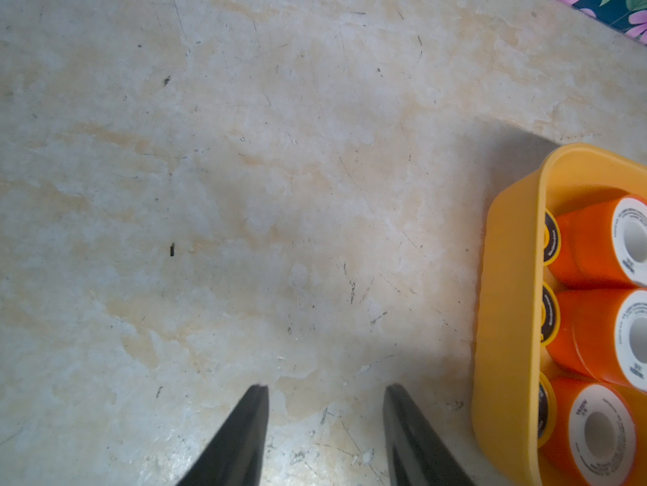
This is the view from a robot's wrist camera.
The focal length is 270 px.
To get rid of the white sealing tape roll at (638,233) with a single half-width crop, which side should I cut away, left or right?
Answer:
Right
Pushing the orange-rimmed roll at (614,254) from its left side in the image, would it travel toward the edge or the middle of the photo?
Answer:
The edge
